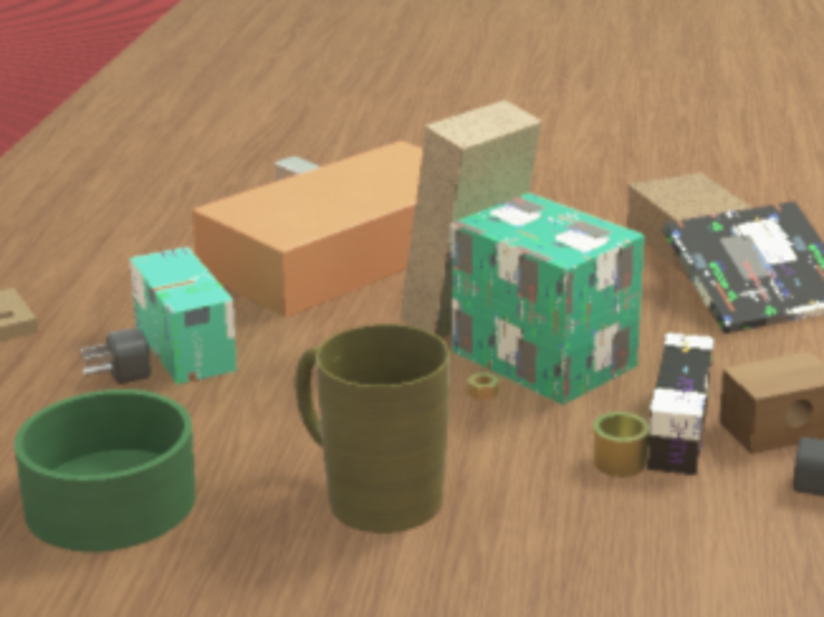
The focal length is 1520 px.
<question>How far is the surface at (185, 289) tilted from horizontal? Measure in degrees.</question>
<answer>0°</answer>
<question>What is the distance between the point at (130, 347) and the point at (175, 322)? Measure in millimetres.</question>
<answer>37 millimeters</answer>
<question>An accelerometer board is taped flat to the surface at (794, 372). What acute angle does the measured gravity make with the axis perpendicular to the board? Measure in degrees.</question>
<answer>0°</answer>
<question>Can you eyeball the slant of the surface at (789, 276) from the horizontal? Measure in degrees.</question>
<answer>24°</answer>
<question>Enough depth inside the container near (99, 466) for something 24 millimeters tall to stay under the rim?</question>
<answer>yes</answer>
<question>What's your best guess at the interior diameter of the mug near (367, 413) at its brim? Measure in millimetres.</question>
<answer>73 millimeters</answer>
